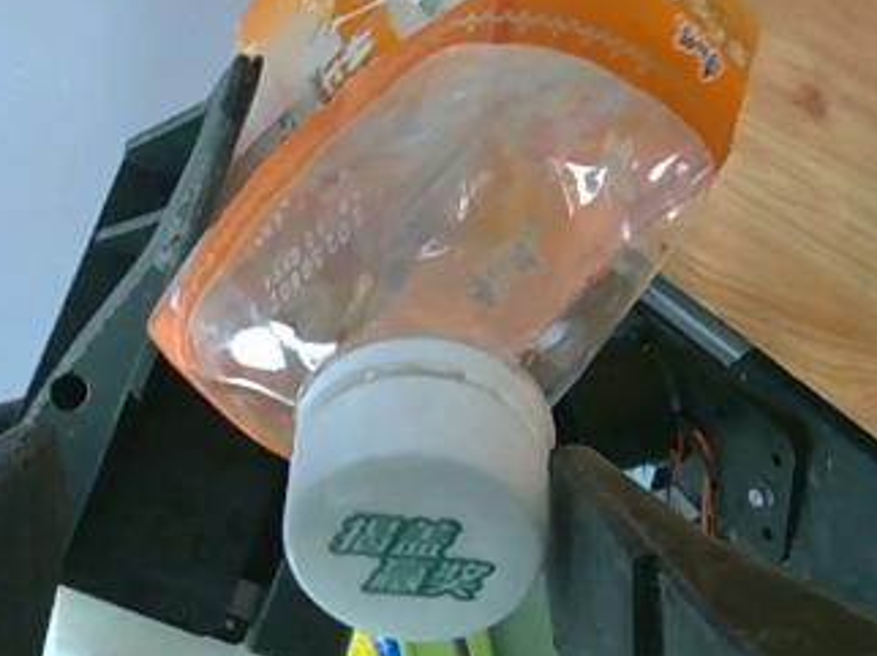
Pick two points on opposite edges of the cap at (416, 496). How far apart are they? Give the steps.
Physical size: about 3.7 cm
Edge pixels: (411, 641), (423, 339)
Size in pixels = sqrt((423 - 411)^2 + (641 - 339)^2) = 302 px
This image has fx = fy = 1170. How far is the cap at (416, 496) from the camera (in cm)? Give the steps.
Distance = focal length * physical size / size in pixels = 1170 * 3.7 / 302 = 14.3 cm
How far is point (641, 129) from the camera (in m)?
0.16
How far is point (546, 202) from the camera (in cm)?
16.1
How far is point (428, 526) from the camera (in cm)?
13.6
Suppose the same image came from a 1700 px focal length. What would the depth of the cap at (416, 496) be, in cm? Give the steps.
Distance = focal length * physical size / size in pixels = 1700 * 3.7 / 302 = 20.8 cm
